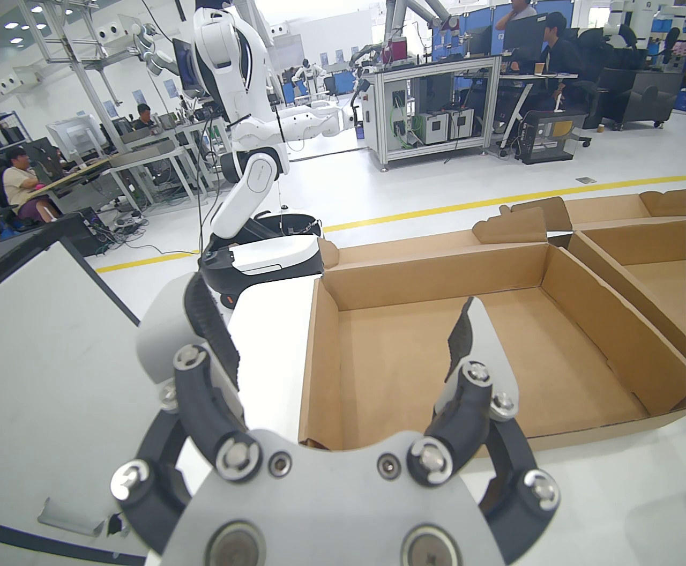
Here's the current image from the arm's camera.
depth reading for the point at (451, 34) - 8.5 ft
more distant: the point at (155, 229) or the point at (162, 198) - the point at (162, 198)
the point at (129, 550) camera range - 1.1 ft
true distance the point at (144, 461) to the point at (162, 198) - 15.0 ft
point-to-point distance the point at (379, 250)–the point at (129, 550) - 2.3 ft
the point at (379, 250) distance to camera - 1.9 ft
